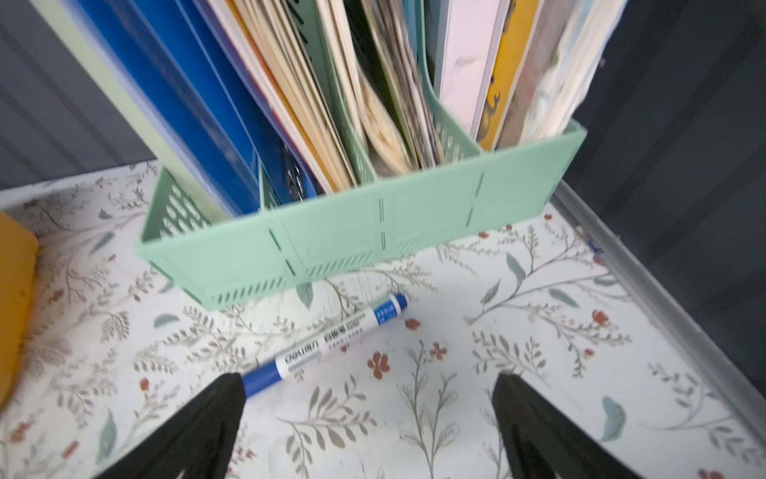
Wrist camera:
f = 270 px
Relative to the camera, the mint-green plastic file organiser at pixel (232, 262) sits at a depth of 20.5 centimetres.
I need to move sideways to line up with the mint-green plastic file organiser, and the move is 10.7 centimetres left.
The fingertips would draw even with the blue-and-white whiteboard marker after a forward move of 10.4 centimetres.
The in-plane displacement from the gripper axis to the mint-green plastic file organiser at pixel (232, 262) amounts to 10.7 centimetres left and 2.1 centimetres down.
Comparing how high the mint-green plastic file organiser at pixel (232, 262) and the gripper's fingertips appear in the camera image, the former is higher.
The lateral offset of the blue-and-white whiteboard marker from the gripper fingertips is 0.5 centimetres right.
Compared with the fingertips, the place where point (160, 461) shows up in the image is lower.
